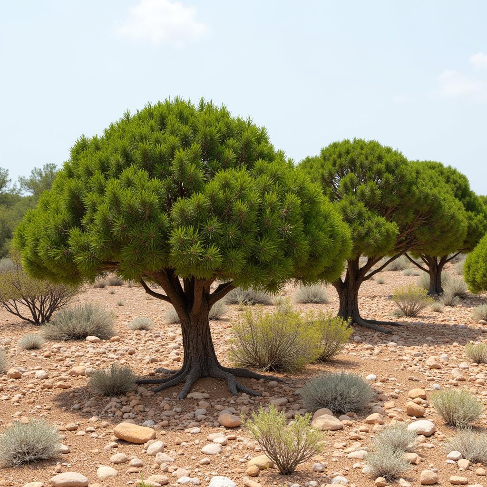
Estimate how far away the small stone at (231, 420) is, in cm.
654.7
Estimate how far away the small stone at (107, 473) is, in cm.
525.8
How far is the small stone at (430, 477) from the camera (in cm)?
496.5
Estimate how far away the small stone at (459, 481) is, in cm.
496.5
